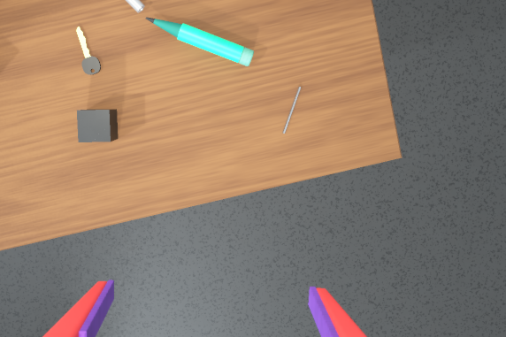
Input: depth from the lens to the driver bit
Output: Close to 439 millimeters.
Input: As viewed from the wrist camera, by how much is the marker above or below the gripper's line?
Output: Jog 120 millimeters up.
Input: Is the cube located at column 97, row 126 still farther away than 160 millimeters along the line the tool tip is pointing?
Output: yes
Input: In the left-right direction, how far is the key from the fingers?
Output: My estimate is 133 millimeters to the left.
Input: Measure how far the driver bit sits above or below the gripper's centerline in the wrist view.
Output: Jog 49 millimeters up.
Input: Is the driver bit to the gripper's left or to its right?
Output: Pretty sure it's right.
